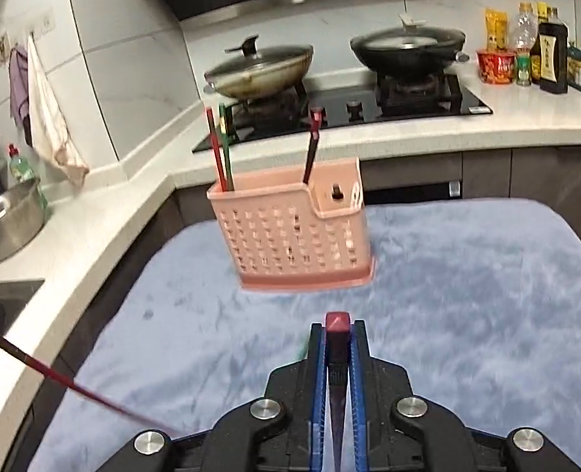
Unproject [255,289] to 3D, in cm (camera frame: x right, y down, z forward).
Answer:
(-5.0, 7.5, 52.3)

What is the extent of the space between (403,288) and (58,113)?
93.1 cm

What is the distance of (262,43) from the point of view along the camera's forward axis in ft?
4.034

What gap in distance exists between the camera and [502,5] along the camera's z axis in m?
0.979

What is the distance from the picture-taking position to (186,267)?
24.37 inches

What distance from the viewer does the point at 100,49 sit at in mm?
806

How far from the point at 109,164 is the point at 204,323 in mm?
640

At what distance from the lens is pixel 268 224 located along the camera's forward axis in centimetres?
46.1

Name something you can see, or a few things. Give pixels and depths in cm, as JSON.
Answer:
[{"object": "red chopstick", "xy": [338, 382], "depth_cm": 11.9}, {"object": "pink basket", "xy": [295, 236], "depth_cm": 46.0}, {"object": "blue-covered worktop", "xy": [488, 297], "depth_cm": 38.8}]

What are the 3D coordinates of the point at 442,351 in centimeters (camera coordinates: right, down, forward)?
(15.4, 11.9, 35.1)

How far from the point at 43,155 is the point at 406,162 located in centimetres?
93.9

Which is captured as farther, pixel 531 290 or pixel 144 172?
pixel 144 172

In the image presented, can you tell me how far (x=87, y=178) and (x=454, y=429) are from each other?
1075 mm

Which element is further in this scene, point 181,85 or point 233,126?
point 181,85

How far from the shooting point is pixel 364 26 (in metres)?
1.136

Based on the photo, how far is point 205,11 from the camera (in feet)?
3.659

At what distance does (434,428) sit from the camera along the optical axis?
0.067 metres

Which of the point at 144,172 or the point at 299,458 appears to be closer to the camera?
the point at 299,458
